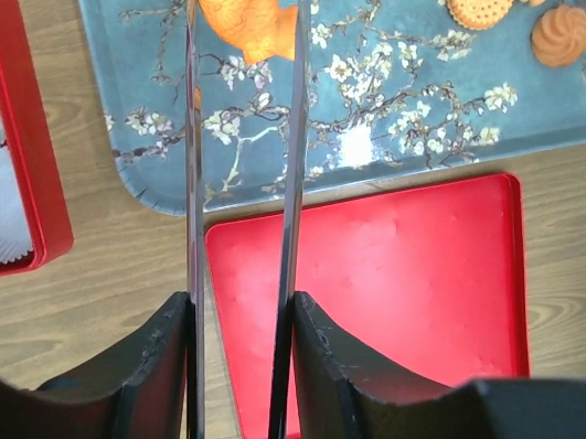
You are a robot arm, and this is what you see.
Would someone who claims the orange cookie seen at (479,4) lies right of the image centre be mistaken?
no
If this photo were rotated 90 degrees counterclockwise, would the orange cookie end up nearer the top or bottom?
top
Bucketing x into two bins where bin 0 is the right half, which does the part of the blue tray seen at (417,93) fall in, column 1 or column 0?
column 0
